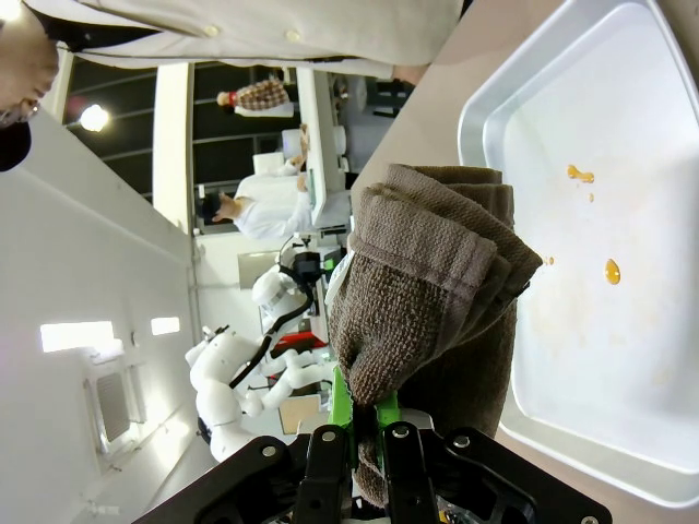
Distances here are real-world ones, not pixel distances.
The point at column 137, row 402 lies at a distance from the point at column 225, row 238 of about 3.07 m.
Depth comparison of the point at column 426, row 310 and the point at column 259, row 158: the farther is the point at column 259, row 158.
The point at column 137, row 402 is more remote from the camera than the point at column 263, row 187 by 0.86 m.
